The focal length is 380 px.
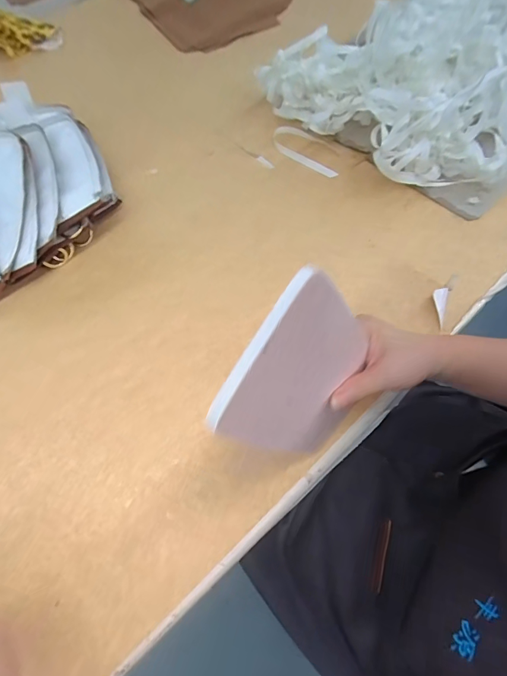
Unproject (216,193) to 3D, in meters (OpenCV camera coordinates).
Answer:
(-0.049, -0.191, 0.504)

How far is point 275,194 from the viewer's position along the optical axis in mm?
503

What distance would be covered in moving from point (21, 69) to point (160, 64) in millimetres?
237

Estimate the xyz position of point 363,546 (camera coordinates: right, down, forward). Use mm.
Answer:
(114, 218, 399)

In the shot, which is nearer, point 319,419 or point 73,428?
point 319,419

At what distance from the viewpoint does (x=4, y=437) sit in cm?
37.5

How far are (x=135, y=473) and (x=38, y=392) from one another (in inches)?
5.29

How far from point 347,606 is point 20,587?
0.303 metres

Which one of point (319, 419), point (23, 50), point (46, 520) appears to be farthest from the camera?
point (23, 50)

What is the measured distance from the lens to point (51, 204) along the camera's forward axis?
0.441 meters

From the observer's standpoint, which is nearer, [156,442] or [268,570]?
[156,442]

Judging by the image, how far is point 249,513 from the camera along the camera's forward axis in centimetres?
34.4

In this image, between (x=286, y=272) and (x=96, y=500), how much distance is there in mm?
309

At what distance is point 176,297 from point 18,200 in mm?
212

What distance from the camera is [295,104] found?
1.717 feet

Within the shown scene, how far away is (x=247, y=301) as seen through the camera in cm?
44.0

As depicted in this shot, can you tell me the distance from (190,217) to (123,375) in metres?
0.221

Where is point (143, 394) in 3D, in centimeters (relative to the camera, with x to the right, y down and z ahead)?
(-11.4, 5.9, 39.6)

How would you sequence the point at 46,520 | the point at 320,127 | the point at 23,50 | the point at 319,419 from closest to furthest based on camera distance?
1. the point at 319,419
2. the point at 46,520
3. the point at 320,127
4. the point at 23,50

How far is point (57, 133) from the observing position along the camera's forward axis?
0.480m

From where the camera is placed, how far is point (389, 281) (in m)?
0.434

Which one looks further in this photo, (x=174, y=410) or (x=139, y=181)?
(x=139, y=181)

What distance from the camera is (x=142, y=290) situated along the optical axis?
1.489 feet
